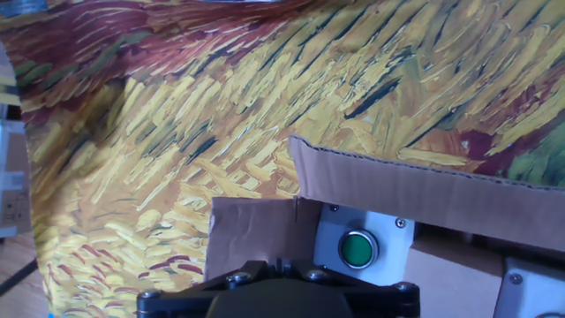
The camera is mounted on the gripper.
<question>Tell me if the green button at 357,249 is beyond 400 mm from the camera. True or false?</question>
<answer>False</answer>
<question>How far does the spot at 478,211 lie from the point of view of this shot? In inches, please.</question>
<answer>8.2 in</answer>
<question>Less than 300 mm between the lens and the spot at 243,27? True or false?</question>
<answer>False</answer>
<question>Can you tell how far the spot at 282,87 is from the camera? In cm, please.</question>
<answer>42.4 cm</answer>
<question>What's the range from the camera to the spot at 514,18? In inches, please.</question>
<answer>13.6 in</answer>
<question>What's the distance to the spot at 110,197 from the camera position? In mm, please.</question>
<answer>506 mm</answer>
